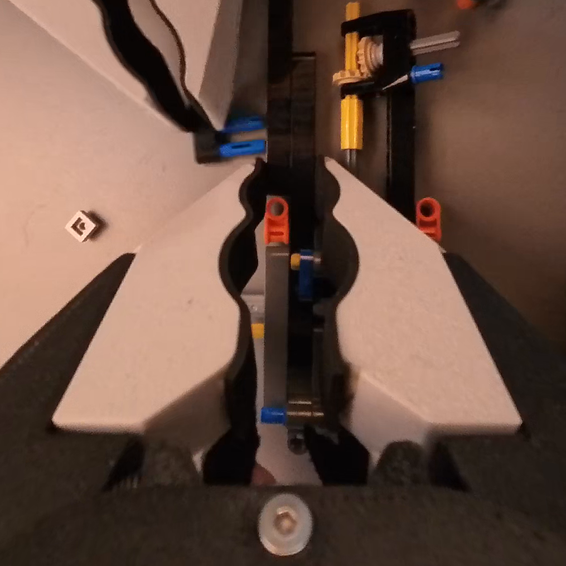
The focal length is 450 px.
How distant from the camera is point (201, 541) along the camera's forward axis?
0.053m

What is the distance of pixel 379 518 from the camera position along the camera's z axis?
2.14 inches

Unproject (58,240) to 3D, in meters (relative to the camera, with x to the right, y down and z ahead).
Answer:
(-0.079, -0.017, 0.160)

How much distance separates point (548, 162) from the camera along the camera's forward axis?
0.463 ft

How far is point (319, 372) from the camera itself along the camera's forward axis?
153 mm

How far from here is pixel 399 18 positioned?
0.125 metres

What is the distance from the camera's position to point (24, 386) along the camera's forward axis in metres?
0.072

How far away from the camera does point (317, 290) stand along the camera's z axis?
14.3 centimetres

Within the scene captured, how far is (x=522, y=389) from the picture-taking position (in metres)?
0.070

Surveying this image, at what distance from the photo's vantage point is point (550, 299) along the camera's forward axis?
148mm
